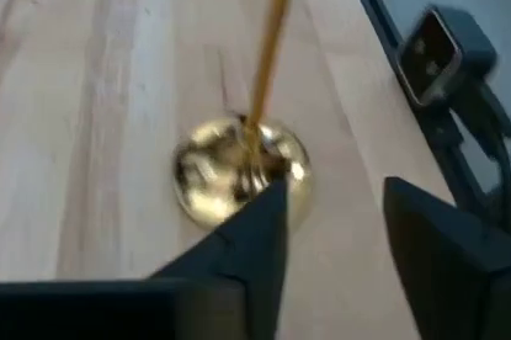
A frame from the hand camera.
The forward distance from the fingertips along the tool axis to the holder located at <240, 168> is 6 cm.
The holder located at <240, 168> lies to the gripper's left.
